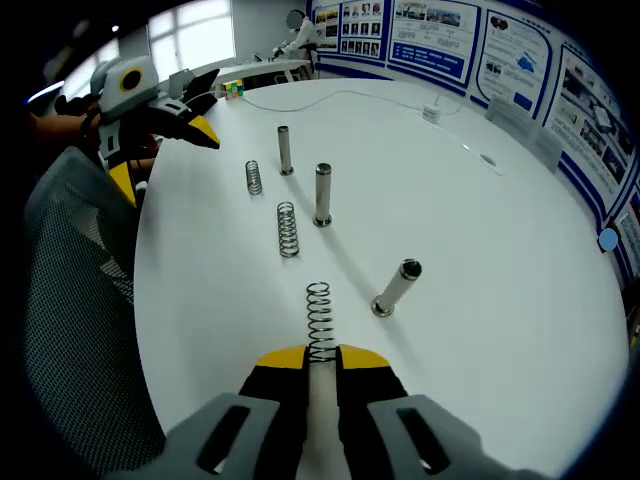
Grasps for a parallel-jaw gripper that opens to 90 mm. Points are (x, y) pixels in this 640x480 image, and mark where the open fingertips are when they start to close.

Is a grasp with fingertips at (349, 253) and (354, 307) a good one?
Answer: No

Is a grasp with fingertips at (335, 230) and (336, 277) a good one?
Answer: No

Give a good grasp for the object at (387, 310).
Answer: [[391, 268], [400, 317]]

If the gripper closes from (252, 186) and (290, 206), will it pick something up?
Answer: No

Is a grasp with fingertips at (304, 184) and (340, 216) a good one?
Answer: Yes

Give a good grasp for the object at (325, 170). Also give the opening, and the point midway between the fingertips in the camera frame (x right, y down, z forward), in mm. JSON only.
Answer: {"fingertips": [[310, 187], [338, 207]], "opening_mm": 33, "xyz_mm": [0, -40, 169]}

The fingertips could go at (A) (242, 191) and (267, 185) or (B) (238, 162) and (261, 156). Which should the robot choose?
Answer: A

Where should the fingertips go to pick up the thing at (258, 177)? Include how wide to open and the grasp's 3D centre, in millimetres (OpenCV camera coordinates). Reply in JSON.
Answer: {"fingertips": [[241, 180], [265, 174]], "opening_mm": 29, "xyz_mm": [-81, -80, 226]}

